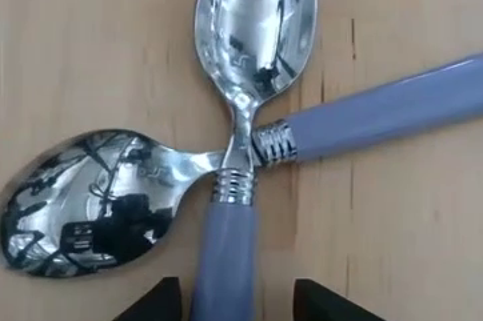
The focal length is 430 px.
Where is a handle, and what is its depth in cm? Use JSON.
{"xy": [479, 85], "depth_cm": 12.3}
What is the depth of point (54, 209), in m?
0.11
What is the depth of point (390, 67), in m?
0.13
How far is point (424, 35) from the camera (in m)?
0.13
